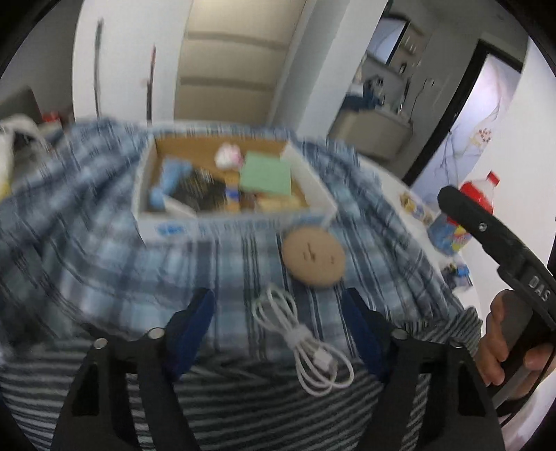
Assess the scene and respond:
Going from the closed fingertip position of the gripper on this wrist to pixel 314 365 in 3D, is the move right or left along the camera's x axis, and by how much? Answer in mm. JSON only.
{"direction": "right", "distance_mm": 30}

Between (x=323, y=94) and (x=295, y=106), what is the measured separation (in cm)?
23.3

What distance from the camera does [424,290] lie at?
0.255m

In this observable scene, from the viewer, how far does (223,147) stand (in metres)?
0.322

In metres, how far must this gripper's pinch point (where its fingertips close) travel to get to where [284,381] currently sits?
0.080

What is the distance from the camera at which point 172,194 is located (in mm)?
200

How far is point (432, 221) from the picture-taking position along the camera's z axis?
16.61 inches

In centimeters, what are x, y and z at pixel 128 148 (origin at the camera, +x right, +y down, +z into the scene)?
(-26.7, -15.3, 28.9)

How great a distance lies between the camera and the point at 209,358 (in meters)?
0.141

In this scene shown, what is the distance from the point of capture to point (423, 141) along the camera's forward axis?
150.7cm

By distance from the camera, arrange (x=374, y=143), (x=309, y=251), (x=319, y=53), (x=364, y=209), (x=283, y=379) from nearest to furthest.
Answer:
(x=283, y=379) < (x=309, y=251) < (x=364, y=209) < (x=319, y=53) < (x=374, y=143)

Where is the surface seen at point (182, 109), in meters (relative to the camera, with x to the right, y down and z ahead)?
(-0.488, -0.644, 0.881)

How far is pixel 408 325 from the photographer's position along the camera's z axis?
0.628 ft

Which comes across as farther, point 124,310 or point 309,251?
point 309,251

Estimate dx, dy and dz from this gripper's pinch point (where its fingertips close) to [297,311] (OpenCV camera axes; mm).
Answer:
(20, 43, 74)

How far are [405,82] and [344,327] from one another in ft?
7.725

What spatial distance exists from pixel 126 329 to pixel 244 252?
14.9cm

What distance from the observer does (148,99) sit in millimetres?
880

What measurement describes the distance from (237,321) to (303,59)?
5.207 ft

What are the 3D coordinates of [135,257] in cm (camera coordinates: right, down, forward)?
(-15.0, 2.4, 18.7)

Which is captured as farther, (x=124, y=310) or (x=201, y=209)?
(x=201, y=209)

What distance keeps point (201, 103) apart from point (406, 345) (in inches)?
46.41

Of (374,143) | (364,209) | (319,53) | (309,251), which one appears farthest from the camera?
(374,143)

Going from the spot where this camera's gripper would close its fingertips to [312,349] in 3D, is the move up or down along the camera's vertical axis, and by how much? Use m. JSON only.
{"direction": "down", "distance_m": 0.058}

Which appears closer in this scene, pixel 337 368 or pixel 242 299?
pixel 337 368

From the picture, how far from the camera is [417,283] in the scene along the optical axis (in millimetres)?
261

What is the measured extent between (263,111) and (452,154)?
63.68 inches
